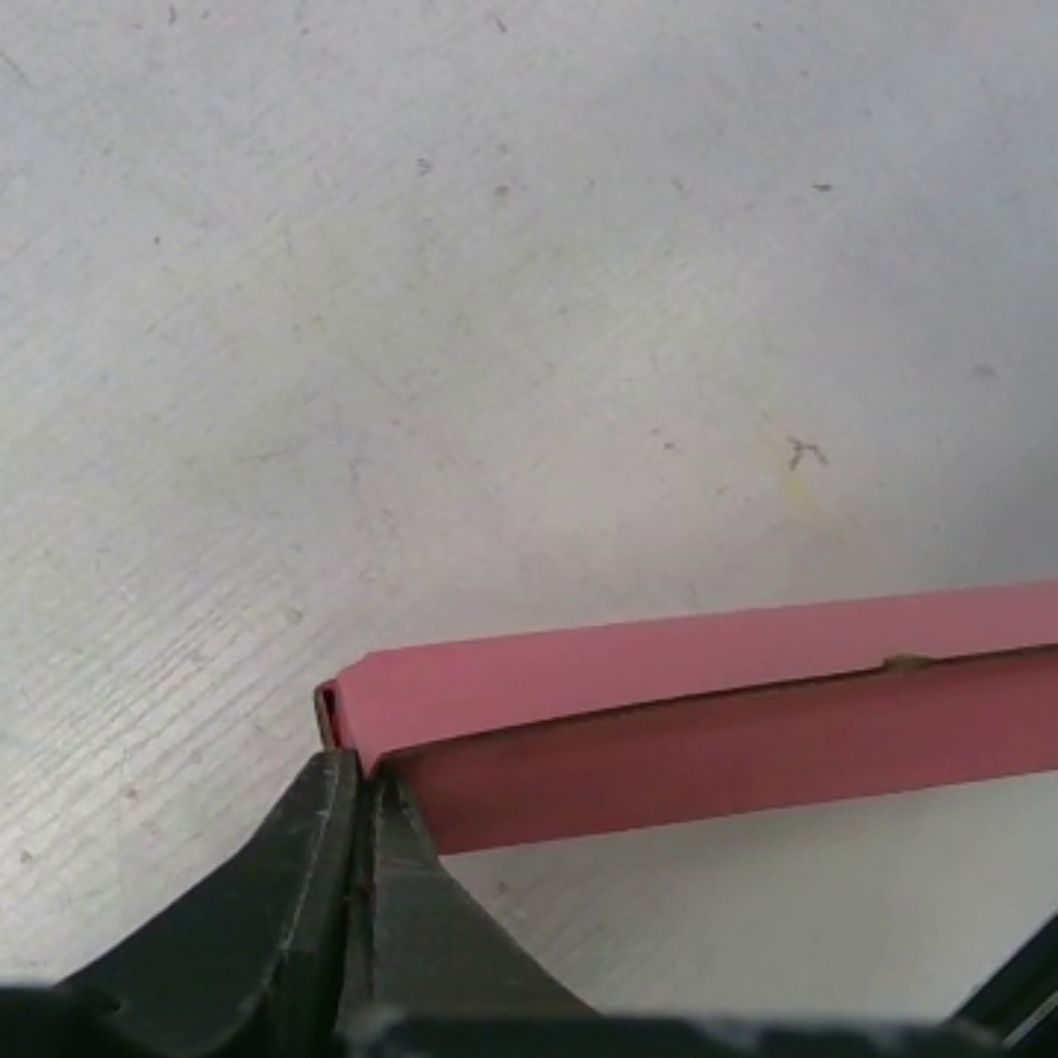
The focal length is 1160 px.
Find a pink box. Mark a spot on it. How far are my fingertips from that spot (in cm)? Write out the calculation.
Where the fingertips would meet: at (357, 790), depth ≈ 14.9 cm
Pink box: at (786, 709), depth ≈ 15.2 cm
Ahead = object depth − fingertip depth = 15.2 − 14.9 = 0.3 cm
Right of the fingertips ≈ 5.6 cm
Down from the fingertips ≈ -1.0 cm
Total distance = √(ahead² + right² + down²) = √(0.3² + 5.6² + (-1.0)²) = 5.7 cm
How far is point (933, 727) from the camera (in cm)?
15.5
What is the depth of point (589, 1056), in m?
0.032
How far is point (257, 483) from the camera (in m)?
0.236
